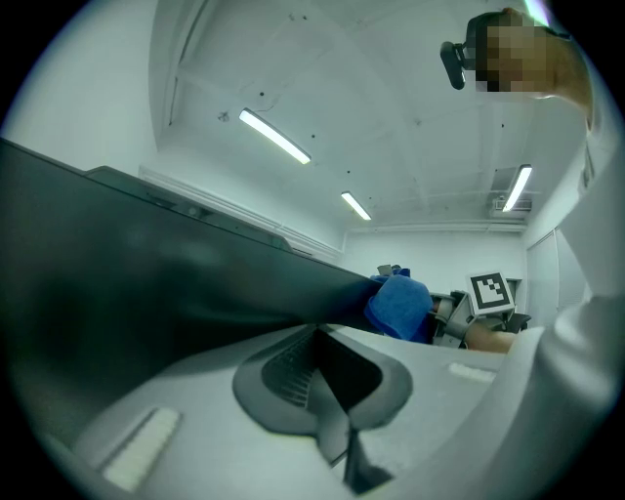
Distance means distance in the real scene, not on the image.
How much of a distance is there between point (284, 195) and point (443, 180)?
3.363 metres

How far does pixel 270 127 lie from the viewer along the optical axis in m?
1.525

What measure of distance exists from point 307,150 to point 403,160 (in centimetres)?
176.7

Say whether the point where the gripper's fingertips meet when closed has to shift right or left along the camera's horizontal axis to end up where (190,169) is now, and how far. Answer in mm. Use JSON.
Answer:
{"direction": "left", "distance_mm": 2176}

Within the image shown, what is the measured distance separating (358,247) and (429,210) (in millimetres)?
2125

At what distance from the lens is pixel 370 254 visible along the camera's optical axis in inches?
152.14

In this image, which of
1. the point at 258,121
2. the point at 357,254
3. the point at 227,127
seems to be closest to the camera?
the point at 258,121

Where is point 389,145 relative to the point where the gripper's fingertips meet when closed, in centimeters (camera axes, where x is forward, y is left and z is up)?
(185.6, -122.1, 178.2)

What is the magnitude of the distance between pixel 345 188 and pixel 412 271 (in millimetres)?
2537

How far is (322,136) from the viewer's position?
6.955 feet

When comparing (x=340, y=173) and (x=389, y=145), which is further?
(x=340, y=173)

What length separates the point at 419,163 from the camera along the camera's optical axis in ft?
6.741

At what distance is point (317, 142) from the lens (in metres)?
2.249

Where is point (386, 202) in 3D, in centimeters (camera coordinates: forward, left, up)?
(339.5, -180.7, 119.4)

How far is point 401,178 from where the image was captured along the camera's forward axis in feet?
8.339

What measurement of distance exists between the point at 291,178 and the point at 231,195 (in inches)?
54.39

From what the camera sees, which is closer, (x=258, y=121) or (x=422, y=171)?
(x=258, y=121)

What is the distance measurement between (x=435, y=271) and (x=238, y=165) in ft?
15.659

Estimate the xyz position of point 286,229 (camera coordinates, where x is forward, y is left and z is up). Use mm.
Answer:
(3115, 593, 454)

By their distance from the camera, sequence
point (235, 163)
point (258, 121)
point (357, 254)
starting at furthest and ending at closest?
1. point (357, 254)
2. point (235, 163)
3. point (258, 121)

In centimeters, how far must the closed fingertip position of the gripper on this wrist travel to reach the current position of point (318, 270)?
3.8

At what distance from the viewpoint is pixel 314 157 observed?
2585 mm

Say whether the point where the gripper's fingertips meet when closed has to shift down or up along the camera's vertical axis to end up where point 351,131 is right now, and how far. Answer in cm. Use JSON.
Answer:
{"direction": "up", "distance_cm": 194.6}

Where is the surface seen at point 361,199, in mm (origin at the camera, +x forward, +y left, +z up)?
(3525, -1203, 1277)

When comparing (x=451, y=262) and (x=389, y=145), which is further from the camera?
(x=451, y=262)

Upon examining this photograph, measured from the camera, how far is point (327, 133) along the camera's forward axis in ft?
6.748

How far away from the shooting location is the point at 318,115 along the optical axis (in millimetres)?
1769
